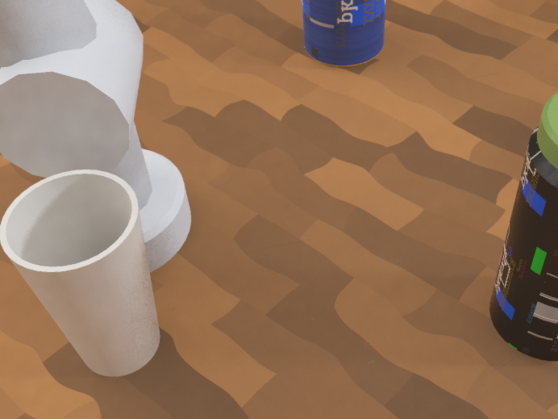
**Question:** I'd like the distance from the camera to the cup at pixel (94, 287). (Unit: meters)
**Answer:** 0.344 m.

**Question:** I'd like the distance from the camera to the surface at (307, 48). (Unit: meters)
**Answer:** 0.602 m.

**Question:** I'd like the distance from the camera to the surface at (512, 236). (Unit: meters)
**Answer:** 0.363 m.

**Question:** I'd like the distance from the camera to the surface at (327, 63). (Unit: meters)
**Answer:** 0.593 m.

